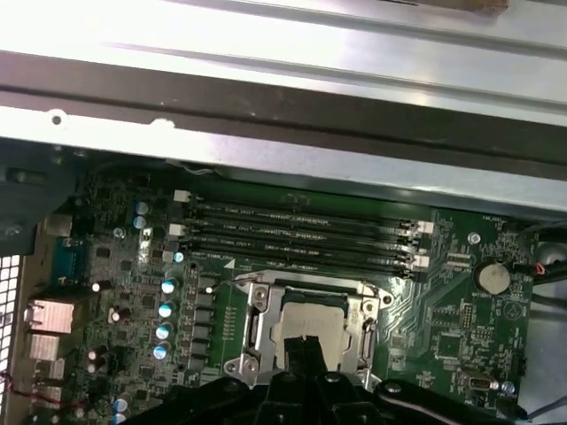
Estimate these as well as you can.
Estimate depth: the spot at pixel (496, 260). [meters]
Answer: around 0.225 meters
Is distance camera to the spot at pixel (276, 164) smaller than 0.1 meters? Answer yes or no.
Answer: yes
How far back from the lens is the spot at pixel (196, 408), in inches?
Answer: around 3.7 inches
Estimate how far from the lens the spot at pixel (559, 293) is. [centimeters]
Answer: around 24.6 centimeters
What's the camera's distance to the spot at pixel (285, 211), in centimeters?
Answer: around 22.4 centimeters
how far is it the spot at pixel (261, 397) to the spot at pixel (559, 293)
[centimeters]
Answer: around 24.6 centimeters
